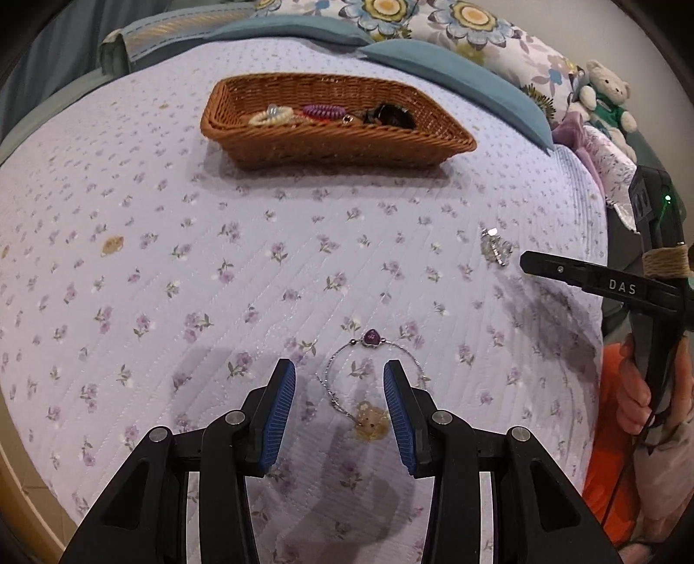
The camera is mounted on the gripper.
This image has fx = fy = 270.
Comparing the surface at (198,207) with the surface at (497,196), the nearer to the camera is the surface at (198,207).
The range from the camera to the surface at (424,227) is 230 mm.
The distance between the lens and the surface at (522,282) is 215 mm.
The surface at (160,206) lies at roughly 182 mm from the camera.
The surface at (516,254) has a depth from the camera of 236 mm.
The surface at (552,335) has a depth from the camera of 189 mm.
